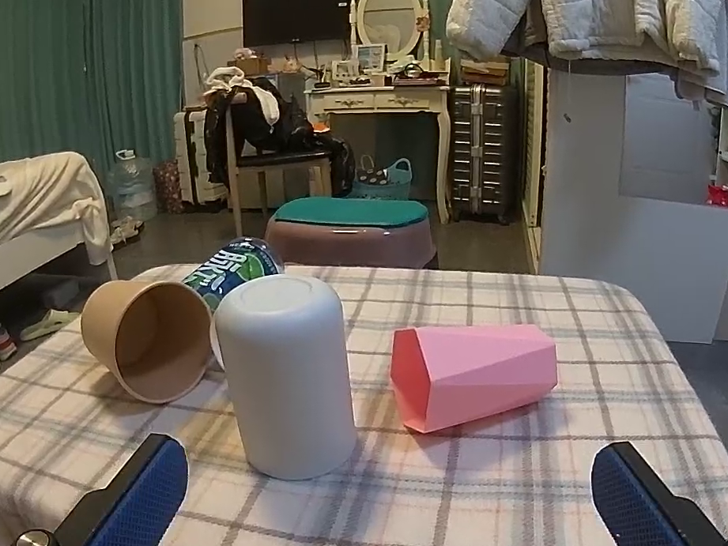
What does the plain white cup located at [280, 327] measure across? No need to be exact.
Close to 65 mm.
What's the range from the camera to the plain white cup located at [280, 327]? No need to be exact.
230 mm, roughly.
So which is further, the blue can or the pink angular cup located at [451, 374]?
The blue can sits farther back.
